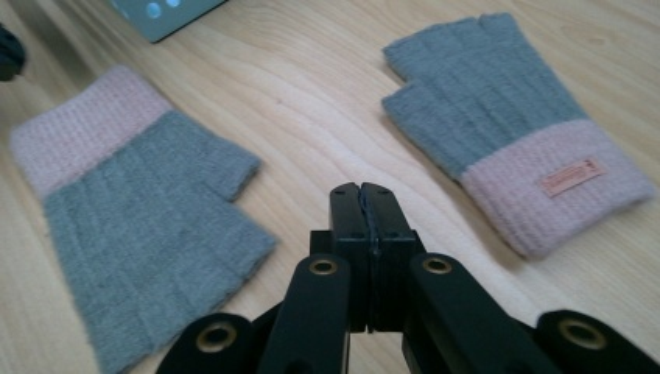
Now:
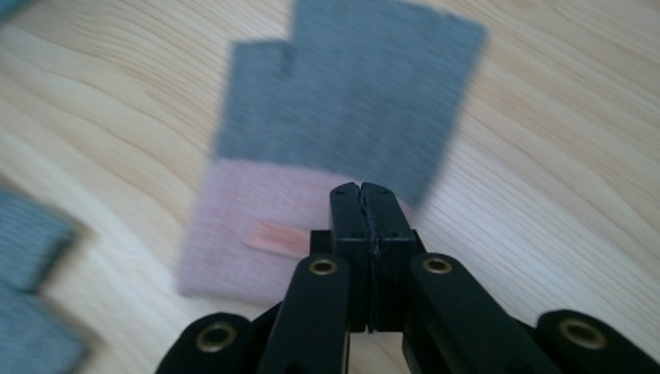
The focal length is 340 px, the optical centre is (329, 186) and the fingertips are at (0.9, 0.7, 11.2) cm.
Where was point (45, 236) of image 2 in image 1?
[244, 163]
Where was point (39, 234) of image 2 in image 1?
[239, 162]
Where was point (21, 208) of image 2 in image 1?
[221, 143]
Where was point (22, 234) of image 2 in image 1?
[225, 160]
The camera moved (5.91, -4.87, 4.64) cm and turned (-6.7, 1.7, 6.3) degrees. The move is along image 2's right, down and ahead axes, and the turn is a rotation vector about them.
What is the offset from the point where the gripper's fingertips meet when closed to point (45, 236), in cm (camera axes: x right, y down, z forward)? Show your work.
Same point in image 1: (244, 163)
Lens distortion: small
Without the rotation = (244, 163) rotated by (6.7, -1.7, -6.3) degrees = (228, 133)
Disparity in x = 228 - 45 = 183 px
Pixels from centre = 228 - 329 = -101 px
Depth = (focal length · move right - pixels from centre · move ahead) / disparity = (340 · 5.91 - (-101) · 4.64) / 183 = (2009.4 - (-468.64)) / 183 = 2478.04 / 183 = 13.5 cm
Right of the camera = (x - centre x) · depth / focal length = (45 - 329) · 13.5 / 340 = -11.3 cm
Down from the camera = (y - centre y) · depth / focal length = (236 - 186) · 13.5 / 340 = 2.0 cm
From the fingertips = (right, down, depth) - fingertips = (-11.3, 2.0, 13.5) - (0.9, 0.7, 11.2) = (-12.2, 1.3, 2.3) cm
Would the fingertips close on that exact spot? no
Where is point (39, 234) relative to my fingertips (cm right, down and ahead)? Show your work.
Same point in image 1: (239, 162)
Lens distortion: small
Without the rotation = (239, 162) rotated by (6.7, -1.7, -6.3) degrees = (222, 132)
Disparity in x = 222 - 39 = 183 px
Pixels from centre = 222 - 329 = -107 px
Depth = (focal length · move right - pixels from centre · move ahead) / disparity = (340 · 5.91 - (-107) · 4.64) / 183 = (2009.4 - (-496.48)) / 183 = 2505.88 / 183 = 13.7 cm
Right of the camera = (x - centre x) · depth / focal length = (39 - 329) · 13.7 / 340 = -11.7 cm
Down from the camera = (y - centre y) · depth / focal length = (234 - 186) · 13.7 / 340 = 1.9 cm
From the fingertips = (right, down, depth) - fingertips = (-11.7, 1.9, 13.7) - (0.9, 0.7, 11.2) = (-12.6, 1.2, 2.5) cm
Would the fingertips close on that exact spot? no
